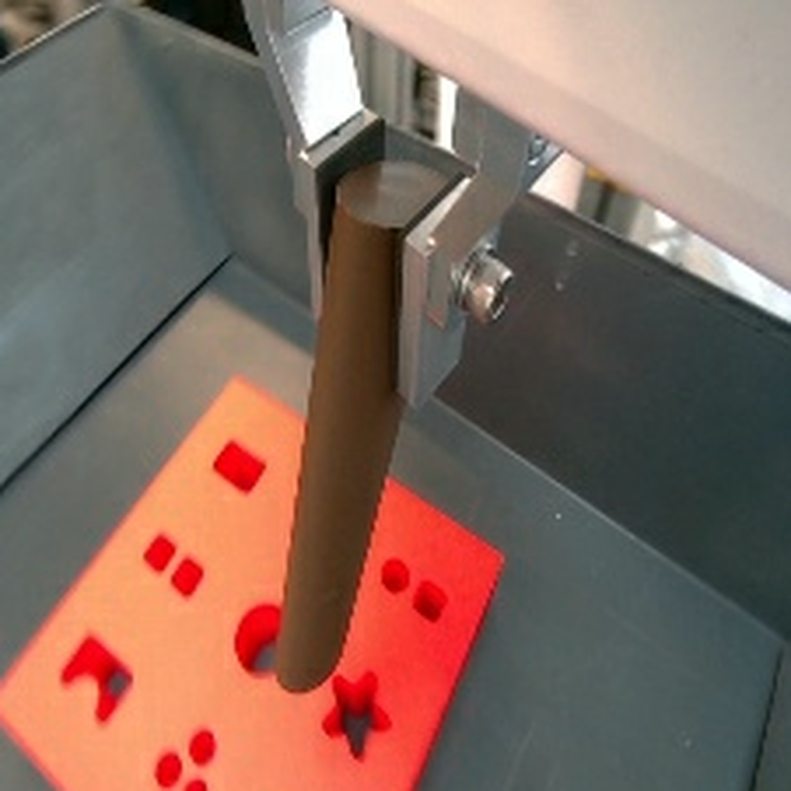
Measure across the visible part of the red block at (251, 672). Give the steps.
Physical size ≈ 23.1 cm
Opposite edges: (89, 563), (415, 782)
Apparent size = √((415 − 89)² + (782 − 563)²) = 393 px
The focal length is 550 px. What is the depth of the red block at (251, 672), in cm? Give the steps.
Depth = focal length × physical size / apparent size = 550 × 23.1 / 393 = 32.3 cm
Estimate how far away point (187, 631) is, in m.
0.34
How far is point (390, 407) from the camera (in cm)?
15.1
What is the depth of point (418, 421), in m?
0.47
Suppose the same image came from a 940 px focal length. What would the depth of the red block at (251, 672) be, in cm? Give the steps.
Depth = focal length × physical size / apparent size = 940 × 23.1 / 393 = 55.3 cm
